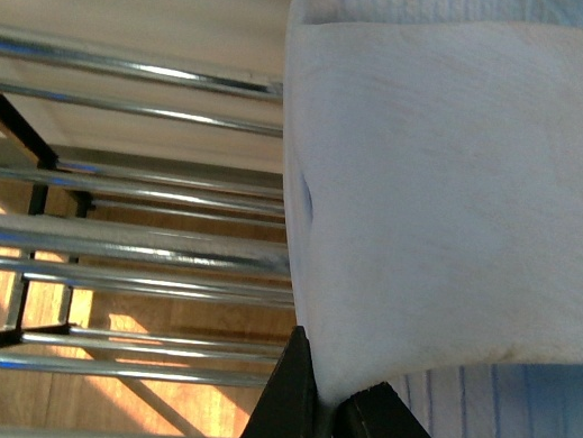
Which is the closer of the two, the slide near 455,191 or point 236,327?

slide near 455,191

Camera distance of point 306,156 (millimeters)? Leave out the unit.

92

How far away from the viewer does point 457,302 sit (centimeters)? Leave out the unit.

7.2

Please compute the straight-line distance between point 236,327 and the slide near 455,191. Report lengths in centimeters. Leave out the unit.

67.6

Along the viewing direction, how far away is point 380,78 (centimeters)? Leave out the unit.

9.6

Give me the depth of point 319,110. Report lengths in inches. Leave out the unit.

3.7

